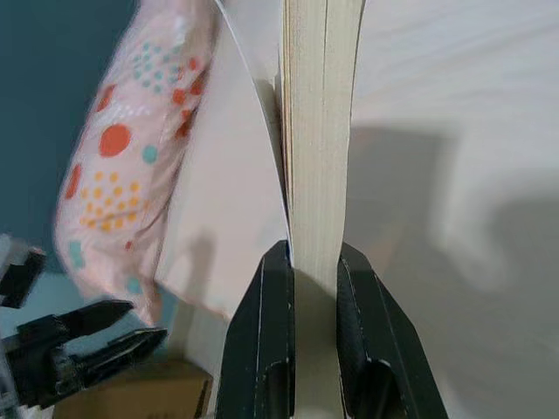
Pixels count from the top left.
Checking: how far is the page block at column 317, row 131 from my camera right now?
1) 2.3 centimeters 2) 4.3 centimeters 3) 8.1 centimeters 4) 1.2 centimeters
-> 3)
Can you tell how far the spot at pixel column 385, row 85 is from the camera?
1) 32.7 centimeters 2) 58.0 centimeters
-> 1)
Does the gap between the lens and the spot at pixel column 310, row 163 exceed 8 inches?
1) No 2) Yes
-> 1)
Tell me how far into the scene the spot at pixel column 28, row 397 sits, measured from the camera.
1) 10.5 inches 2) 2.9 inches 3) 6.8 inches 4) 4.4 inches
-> 1)
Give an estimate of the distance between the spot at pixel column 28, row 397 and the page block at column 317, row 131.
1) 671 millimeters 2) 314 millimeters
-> 2)
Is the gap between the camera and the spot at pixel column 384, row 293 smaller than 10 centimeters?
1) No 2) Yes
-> 2)
